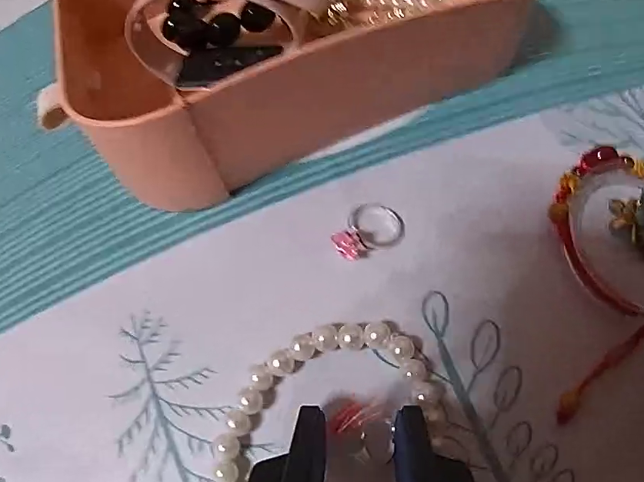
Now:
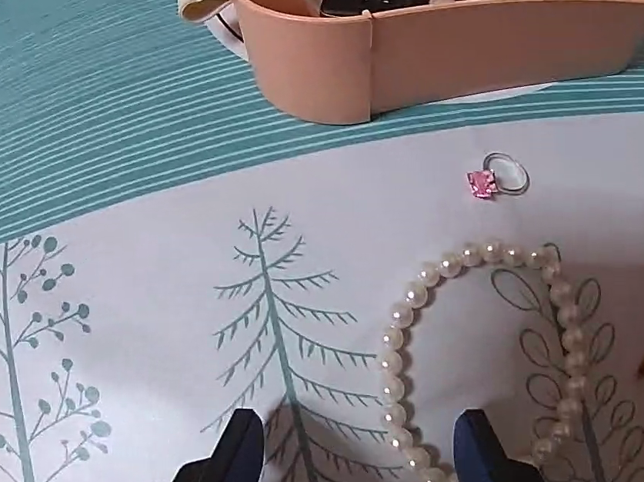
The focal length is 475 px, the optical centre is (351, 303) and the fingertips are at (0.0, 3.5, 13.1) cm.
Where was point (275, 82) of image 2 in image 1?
[132, 179]
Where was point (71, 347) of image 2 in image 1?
[2, 466]
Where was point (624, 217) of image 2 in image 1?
[520, 241]
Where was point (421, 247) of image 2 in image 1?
[294, 323]
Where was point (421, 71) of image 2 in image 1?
[268, 135]
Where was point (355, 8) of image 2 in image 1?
[202, 79]
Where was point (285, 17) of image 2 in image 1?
[105, 124]
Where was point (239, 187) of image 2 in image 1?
[116, 294]
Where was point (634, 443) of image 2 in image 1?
out of view
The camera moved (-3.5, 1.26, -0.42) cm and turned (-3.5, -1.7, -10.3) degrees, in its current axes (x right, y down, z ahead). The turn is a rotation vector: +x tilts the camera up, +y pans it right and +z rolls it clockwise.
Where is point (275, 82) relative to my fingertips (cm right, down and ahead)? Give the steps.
Same point in image 1: (132, 179)
Lens distortion: too large to triangulate
Depth by eye ≈ 14.6 cm
Right of the camera ≈ -2.6 cm
Down from the camera ≈ -7.4 cm
From the fingertips = (right, down, depth) − fingertips = (-2.6, -7.4, 14.6) − (0.0, 3.5, 13.1) = (-2.6, -10.9, 1.5) cm
Between the fingers? no
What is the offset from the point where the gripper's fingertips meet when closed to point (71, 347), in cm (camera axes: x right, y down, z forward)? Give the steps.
Same point in image 1: (2, 466)
Lens distortion: too large to triangulate
Depth by eye ≈ 14.0 cm
Right of the camera ≈ -9.5 cm
Down from the camera ≈ 1.5 cm
From the fingertips = (right, down, depth) − fingertips = (-9.5, 1.5, 14.0) − (0.0, 3.5, 13.1) = (-9.5, -2.0, 0.9) cm
Between the fingers? no
